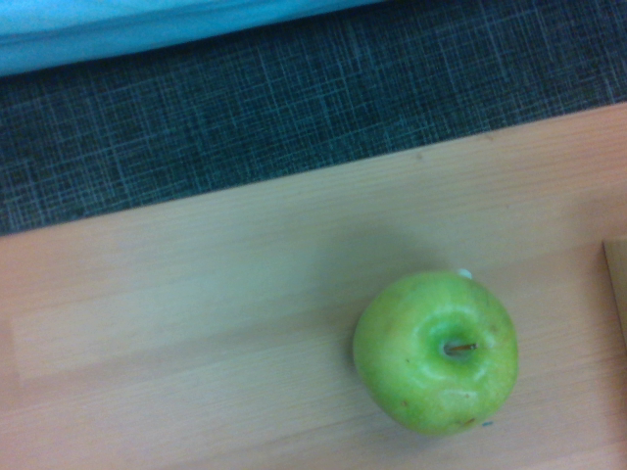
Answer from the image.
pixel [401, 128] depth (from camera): 89.1 centimeters
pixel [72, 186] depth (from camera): 85.7 centimeters
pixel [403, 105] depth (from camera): 89.2 centimeters
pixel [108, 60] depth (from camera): 86.4 centimeters
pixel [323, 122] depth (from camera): 88.6 centimeters
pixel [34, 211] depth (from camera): 85.0 centimeters
